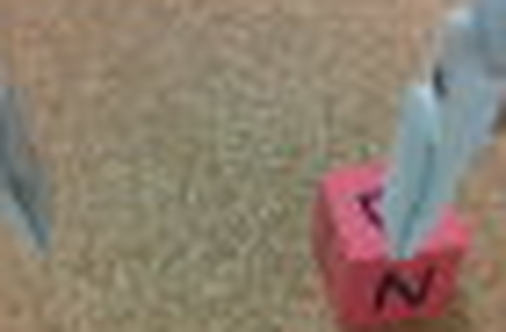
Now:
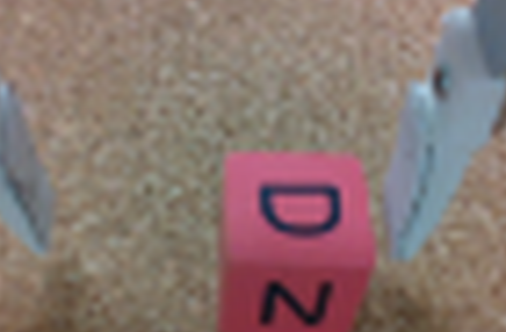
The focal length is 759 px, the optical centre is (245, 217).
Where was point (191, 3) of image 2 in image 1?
[226, 48]
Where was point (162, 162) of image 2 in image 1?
[244, 190]
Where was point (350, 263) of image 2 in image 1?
[452, 246]
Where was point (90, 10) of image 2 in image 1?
[141, 68]
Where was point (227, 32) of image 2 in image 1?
[264, 68]
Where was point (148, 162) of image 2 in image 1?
[232, 192]
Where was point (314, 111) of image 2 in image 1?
[359, 126]
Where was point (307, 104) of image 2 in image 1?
[351, 120]
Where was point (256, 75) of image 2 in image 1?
[301, 102]
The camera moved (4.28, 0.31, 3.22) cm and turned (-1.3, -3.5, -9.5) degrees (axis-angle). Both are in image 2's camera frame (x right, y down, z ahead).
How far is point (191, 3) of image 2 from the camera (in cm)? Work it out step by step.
Same point in image 1: (226, 48)
Lens distortion: small
Corrected for the turn = (226, 48) rotated by (1.3, 3.5, 9.5) degrees = (302, 33)
Shift in x = 302 - 191 = 111 px
Pixels from centre = 302 - 245 = 57 px
Depth = (focal length * move right - pixels from centre * move ahead) / shift = (759 * 4.28 - 57 * 3.22) / 111 = (3248.52 - 183.54) / 111 = 3064.98 / 111 = 27.6 cm
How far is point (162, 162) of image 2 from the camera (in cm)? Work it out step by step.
Same point in image 1: (244, 190)
Lens distortion: small
Corrected for the turn = (244, 190) rotated by (1.3, 3.5, 9.5) degrees = (296, 177)
Shift in x = 296 - 162 = 134 px
Pixels from centre = 296 - 245 = 51 px
Depth = (focal length * move right - pixels from centre * move ahead) / shift = (759 * 4.28 - 51 * 3.22) / 134 = (3248.52 - 164.22) / 134 = 3084.3 / 134 = 23.0 cm
